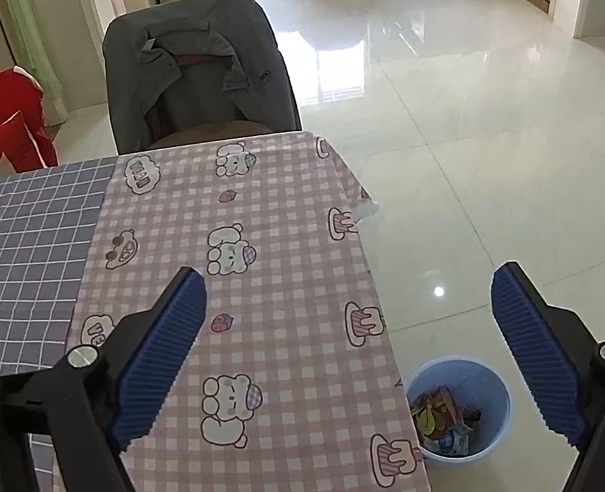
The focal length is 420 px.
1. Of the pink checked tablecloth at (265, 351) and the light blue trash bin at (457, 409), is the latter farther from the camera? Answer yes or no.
yes
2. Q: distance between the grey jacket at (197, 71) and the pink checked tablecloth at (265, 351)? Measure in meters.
0.962 m
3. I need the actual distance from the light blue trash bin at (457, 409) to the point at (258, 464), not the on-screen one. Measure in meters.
0.709 m
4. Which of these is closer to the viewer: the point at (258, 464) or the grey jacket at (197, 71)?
the point at (258, 464)
